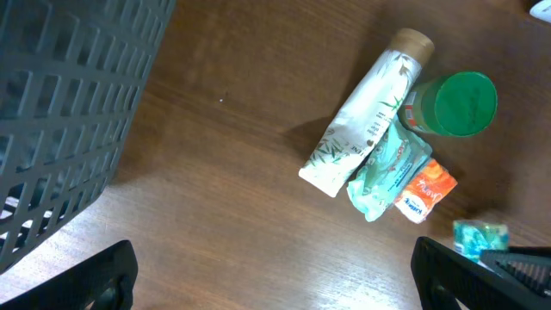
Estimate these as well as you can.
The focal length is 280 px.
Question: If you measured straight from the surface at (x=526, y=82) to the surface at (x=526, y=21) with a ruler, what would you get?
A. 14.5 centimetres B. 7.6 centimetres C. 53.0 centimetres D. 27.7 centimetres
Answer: B. 7.6 centimetres

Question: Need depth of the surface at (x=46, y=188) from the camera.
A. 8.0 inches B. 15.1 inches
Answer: A. 8.0 inches

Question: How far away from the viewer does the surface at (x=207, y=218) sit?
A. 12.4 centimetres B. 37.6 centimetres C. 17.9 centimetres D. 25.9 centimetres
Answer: B. 37.6 centimetres

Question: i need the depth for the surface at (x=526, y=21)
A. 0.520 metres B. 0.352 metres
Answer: B. 0.352 metres

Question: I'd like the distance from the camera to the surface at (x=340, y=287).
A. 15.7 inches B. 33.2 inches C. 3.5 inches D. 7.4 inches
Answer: A. 15.7 inches

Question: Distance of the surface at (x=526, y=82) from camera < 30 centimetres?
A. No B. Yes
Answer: A. No

